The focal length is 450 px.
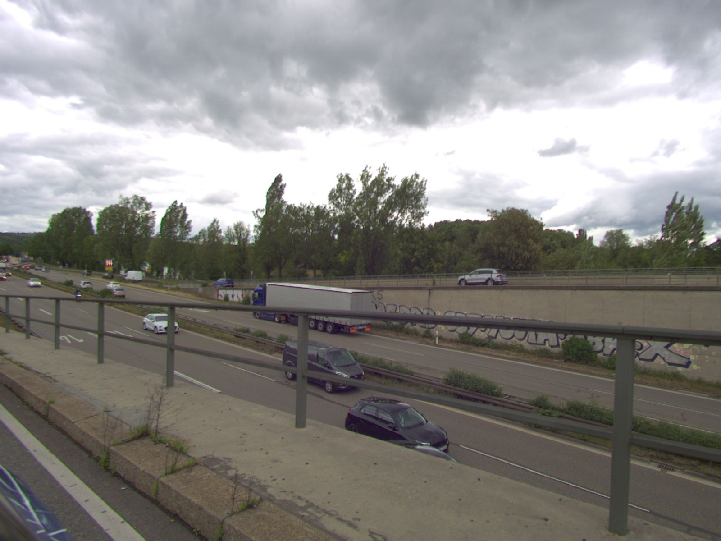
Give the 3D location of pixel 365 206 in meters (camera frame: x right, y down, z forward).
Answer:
(0.83, -9.91, 71.44)

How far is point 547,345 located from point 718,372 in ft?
33.6

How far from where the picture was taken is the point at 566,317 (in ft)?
106

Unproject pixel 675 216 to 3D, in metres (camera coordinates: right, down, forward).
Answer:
(26.46, -4.42, 36.73)

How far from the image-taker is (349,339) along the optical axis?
131 ft

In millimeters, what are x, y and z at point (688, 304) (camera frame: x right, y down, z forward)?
(20361, 2015, 27139)

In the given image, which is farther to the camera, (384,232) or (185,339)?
(384,232)

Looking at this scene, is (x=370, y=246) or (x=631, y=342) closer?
(x=631, y=342)

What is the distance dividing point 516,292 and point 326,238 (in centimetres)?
3980

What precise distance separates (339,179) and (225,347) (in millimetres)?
38025

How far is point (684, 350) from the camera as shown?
27.3 meters

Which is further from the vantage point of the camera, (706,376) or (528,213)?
(528,213)

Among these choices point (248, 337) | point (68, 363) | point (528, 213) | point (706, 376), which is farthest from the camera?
point (528, 213)

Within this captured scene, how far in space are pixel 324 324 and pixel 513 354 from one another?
56.8 feet

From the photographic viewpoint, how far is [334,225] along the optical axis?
6396 centimetres

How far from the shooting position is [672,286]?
27.7 m

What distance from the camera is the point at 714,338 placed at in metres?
26.3

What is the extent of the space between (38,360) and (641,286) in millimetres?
31837

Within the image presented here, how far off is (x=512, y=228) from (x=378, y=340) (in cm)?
1756

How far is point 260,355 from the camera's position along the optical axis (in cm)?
3177

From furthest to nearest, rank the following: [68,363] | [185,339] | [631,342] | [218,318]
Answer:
1. [218,318]
2. [185,339]
3. [631,342]
4. [68,363]

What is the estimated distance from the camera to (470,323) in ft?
124

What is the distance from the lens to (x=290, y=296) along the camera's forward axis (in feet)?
151
